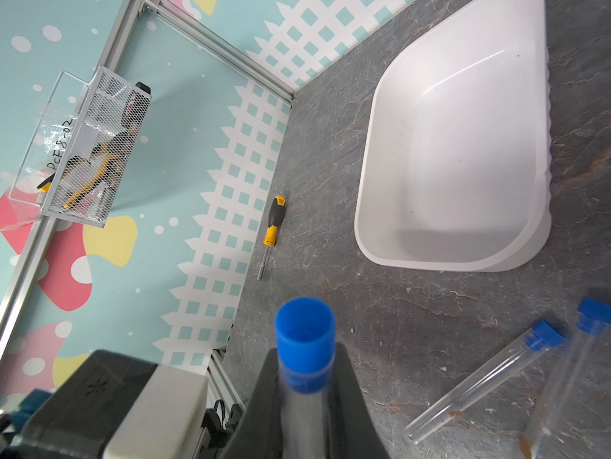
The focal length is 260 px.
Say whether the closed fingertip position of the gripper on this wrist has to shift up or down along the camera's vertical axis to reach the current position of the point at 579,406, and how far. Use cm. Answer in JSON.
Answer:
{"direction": "down", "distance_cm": 6.1}

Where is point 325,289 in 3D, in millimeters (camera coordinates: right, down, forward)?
(31, 87, 406)

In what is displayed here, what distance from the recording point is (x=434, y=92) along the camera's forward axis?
330mm

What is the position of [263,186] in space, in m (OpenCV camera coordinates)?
(-0.128, -0.123, 0.770)

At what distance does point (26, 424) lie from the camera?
7.7 centimetres

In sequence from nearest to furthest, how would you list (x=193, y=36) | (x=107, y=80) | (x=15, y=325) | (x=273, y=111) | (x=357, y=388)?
(x=357, y=388) < (x=107, y=80) < (x=15, y=325) < (x=193, y=36) < (x=273, y=111)

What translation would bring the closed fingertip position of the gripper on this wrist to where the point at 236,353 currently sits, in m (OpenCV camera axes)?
(-0.157, 0.214, 0.493)

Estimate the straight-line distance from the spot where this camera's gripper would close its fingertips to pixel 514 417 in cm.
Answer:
20.7

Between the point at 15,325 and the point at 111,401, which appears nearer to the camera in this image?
the point at 111,401

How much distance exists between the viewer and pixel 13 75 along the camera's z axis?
18.54 inches

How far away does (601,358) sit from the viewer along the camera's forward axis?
17.5 cm

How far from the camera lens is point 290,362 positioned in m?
0.067

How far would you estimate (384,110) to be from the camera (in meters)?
0.330

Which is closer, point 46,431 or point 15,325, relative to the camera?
point 46,431

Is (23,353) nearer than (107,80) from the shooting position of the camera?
No

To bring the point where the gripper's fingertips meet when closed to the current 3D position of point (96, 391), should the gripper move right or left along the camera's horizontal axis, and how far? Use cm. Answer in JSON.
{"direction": "left", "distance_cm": 7.0}

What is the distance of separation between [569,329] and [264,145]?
2.386 feet

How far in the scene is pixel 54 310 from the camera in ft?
1.685

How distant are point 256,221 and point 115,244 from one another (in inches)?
13.55

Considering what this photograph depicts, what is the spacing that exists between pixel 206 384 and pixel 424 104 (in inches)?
14.64

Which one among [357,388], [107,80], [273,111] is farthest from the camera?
[273,111]

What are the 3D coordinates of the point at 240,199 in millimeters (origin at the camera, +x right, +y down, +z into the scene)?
(-189, -80, 730)

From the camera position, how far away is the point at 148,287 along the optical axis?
1.993 feet

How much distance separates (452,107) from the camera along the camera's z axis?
307 mm

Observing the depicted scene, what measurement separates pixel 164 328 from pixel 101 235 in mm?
250

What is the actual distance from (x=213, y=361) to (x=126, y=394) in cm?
66.8

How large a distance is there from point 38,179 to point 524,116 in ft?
2.424
